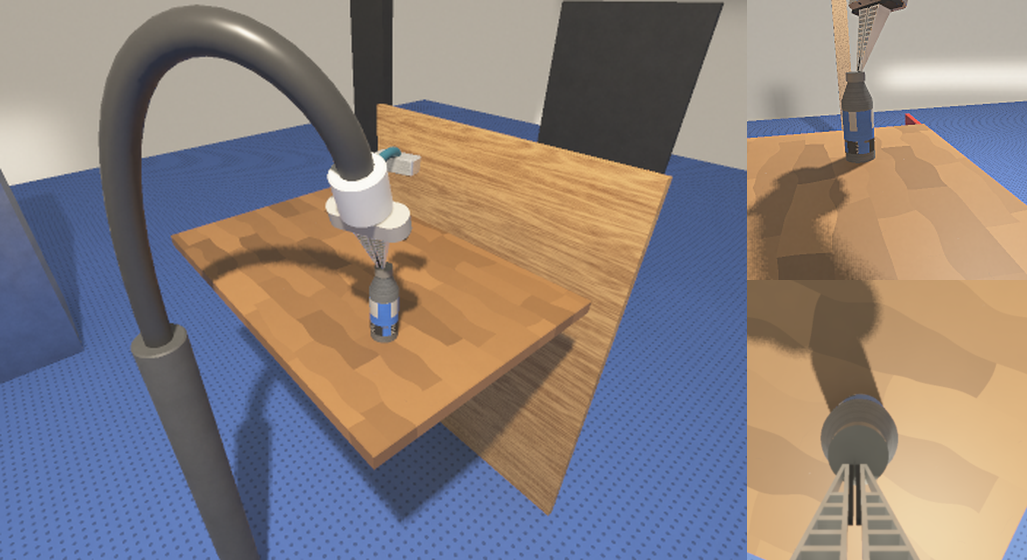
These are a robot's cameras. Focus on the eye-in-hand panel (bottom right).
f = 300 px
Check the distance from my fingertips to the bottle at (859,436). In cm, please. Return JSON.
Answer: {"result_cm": 1.6}
